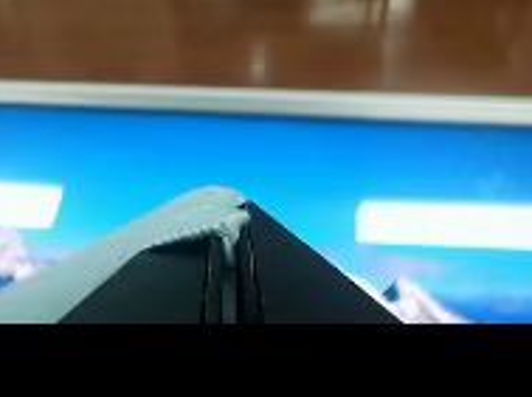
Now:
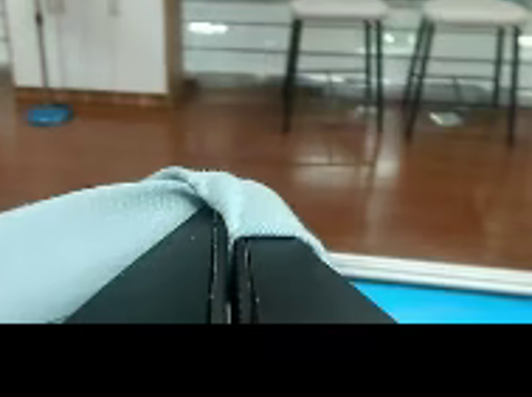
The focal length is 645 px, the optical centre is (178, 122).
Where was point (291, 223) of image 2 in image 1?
moved
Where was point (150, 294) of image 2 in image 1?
on the gripper
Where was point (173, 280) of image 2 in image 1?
on the gripper
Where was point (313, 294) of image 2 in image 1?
on the gripper
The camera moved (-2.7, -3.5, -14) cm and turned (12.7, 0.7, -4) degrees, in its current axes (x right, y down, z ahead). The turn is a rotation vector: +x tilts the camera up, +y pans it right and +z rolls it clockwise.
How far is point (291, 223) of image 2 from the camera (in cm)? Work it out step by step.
Same point in image 1: it moved, so can't triangulate
Depth ≈ 13.8 cm
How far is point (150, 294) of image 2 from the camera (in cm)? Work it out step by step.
Same point in image 1: it moves with the camera, so can't triangulate
Depth ≈ 10.7 cm
